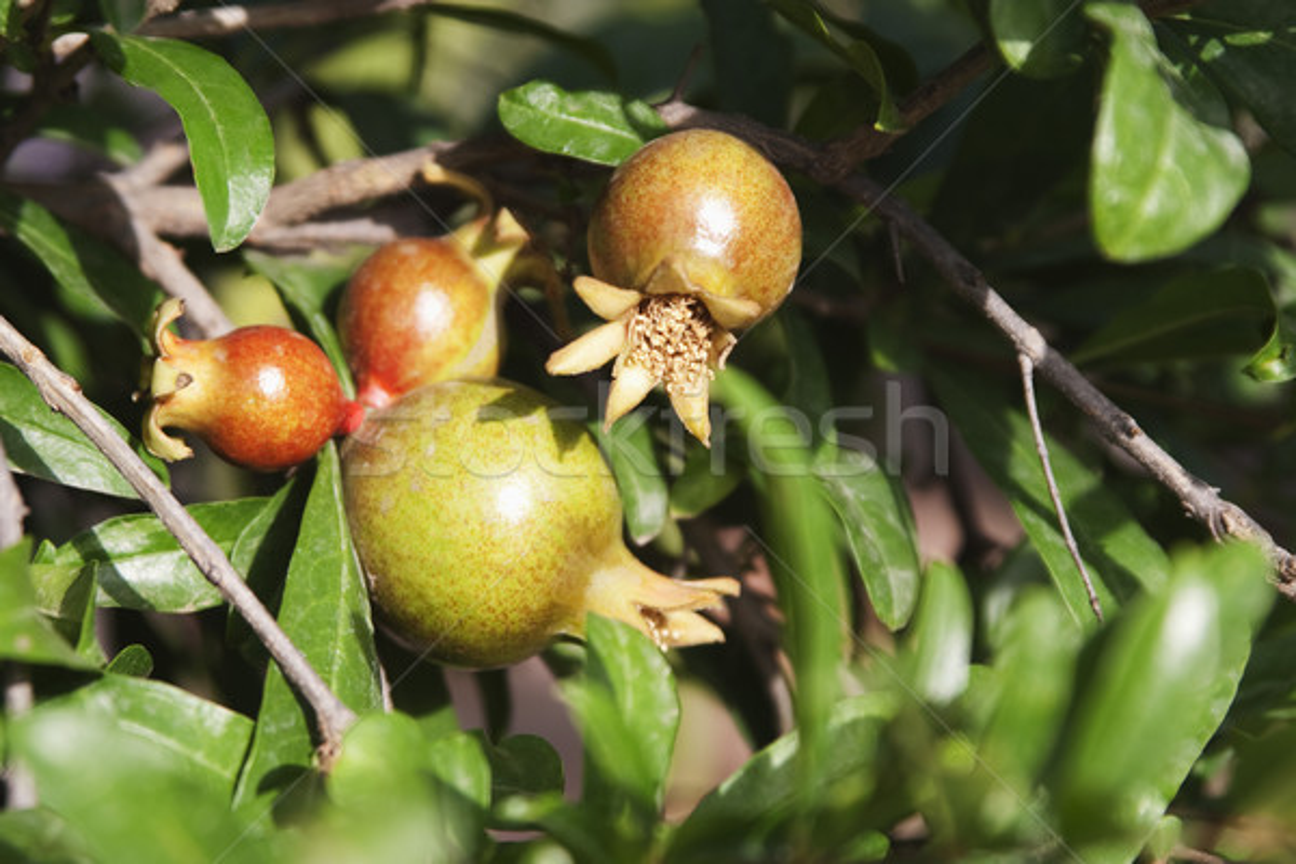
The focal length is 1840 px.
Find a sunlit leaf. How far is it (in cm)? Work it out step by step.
Location: (318, 638)
Edges: (262, 811), (335, 448)
Size in pixels = √((335 − 262)² + (811 − 448)²) = 370 px
Physical size ≈ 5.7 cm
Distance = focal length × physical size / size in pixels = 1840 × 5.7 / 370 = 28.3 cm
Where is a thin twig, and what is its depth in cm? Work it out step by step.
Location: (1053, 480)
Edges: (1018, 355), (1100, 621)
Size in pixels = √((1100 − 1018)² + (621 − 355)²) = 278 px
Physical size ≈ 4.5 cm
Distance = focal length × physical size / size in pixels = 1840 × 4.5 / 278 = 29.8 cm
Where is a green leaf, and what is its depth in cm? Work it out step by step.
Location: (793, 554)
Edges: (750, 376), (811, 791)
Size in pixels = √((811 − 750)² + (791 − 376)²) = 419 px
Physical size ≈ 5.4 cm
Distance = focal length × physical size / size in pixels = 1840 × 5.4 / 419 = 23.7 cm
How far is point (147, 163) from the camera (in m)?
0.35
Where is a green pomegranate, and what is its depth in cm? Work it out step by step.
Location: (502, 528)
Edges: (346, 441), (718, 640)
Size in pixels = √((718 − 346)² + (640 − 441)²) = 422 px
Physical size ≈ 6.8 cm
Distance = focal length × physical size / size in pixels = 1840 × 6.8 / 422 = 29.6 cm
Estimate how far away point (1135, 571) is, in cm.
31.0
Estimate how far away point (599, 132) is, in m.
0.31
